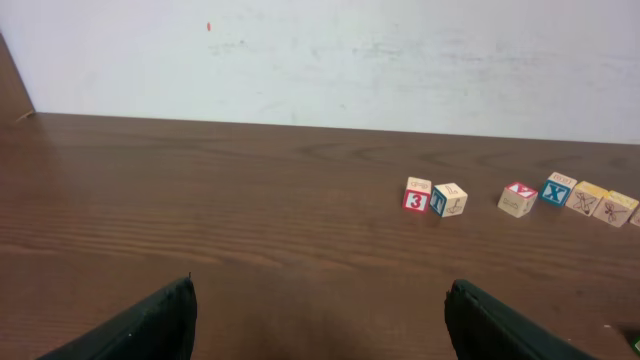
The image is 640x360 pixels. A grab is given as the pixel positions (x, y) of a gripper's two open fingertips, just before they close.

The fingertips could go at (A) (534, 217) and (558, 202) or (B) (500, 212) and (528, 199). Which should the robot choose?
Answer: B

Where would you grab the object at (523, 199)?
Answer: [[491, 199], [533, 217]]

